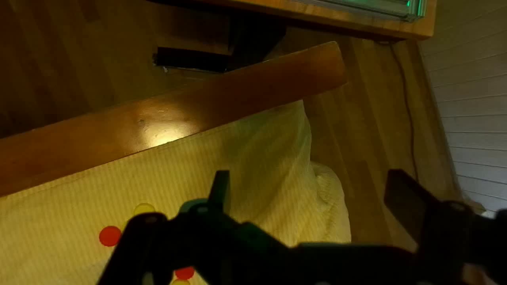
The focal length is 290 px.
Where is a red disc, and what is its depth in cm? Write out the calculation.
Pixel: (109, 234)
Edge pixels: (104, 245), (114, 226)
Size in pixels = √((114 − 104)² + (245 − 226)²) = 21 px
True size ≈ 3.5 cm
Distance = focal length × true size / size in pixels = 290 × 3.5 / 21 = 48.3 cm
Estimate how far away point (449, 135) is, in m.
1.469
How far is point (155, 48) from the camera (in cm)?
116.0
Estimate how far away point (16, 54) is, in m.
1.074
